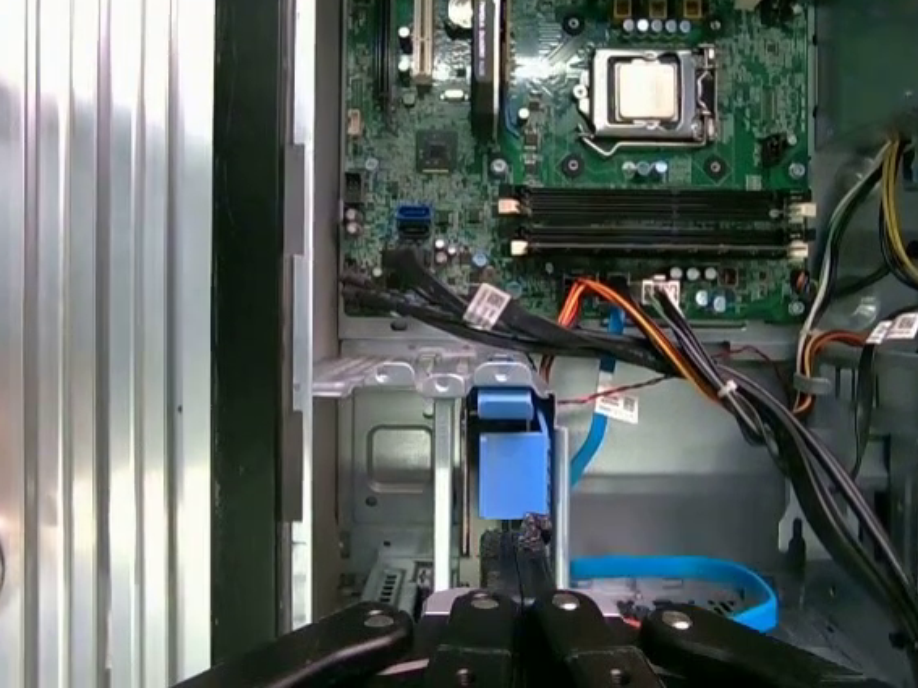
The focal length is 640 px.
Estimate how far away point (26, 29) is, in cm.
35.1
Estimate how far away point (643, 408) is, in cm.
35.4
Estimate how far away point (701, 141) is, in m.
0.331
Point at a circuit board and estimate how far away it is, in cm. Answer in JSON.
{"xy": [483, 122], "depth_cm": 27.8}
